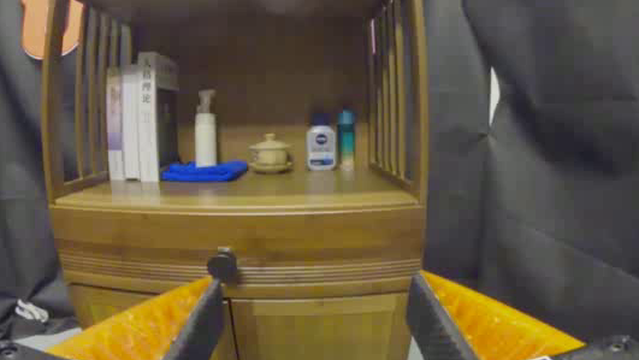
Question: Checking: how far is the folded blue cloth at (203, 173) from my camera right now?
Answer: Approx. 0.710m.

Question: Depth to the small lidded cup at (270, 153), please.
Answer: Approx. 0.780m.

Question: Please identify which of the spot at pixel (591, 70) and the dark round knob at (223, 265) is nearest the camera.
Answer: The dark round knob at (223, 265).

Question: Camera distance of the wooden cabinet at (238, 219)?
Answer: Approx. 0.508m.

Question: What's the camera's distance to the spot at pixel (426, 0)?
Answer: Approx. 1.134m.

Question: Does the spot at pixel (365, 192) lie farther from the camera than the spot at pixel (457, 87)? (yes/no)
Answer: No.

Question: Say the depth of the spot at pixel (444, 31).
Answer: Approx. 1.140m.

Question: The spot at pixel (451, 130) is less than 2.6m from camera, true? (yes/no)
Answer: Yes.

